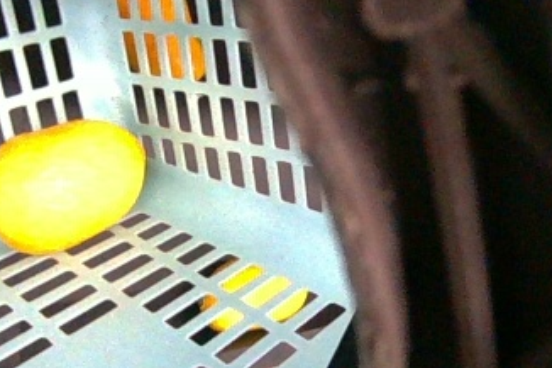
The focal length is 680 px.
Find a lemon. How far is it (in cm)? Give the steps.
Pixel: (58, 184)
Edges: (49, 127), (78, 242)
Size in the image = √((78 - 49)² + (242 - 127)²) = 119 px
True size ≈ 5.4 cm
Depth = focal length × true size / size in the image = 680 × 5.4 / 119 = 30.9 cm
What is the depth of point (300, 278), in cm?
29.1
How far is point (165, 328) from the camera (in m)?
0.269
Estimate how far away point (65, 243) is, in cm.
30.7
